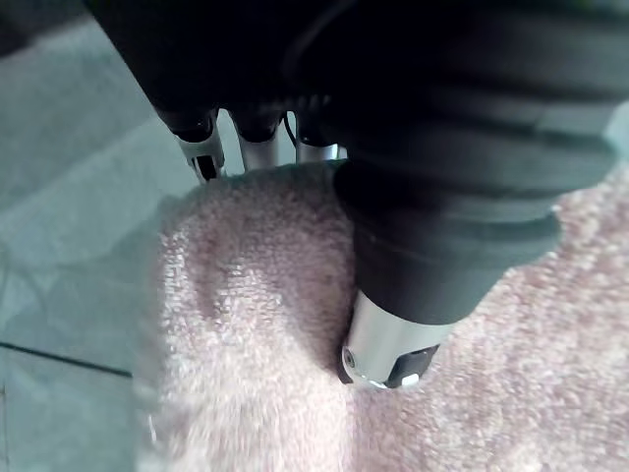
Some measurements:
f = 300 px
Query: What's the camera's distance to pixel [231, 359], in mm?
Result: 93mm
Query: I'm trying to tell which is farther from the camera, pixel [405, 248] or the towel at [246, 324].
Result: the towel at [246, 324]
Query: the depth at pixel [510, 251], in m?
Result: 0.06m
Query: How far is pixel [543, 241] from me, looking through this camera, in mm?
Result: 62mm
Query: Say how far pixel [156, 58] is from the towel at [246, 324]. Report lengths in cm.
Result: 7cm
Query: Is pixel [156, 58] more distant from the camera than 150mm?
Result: no
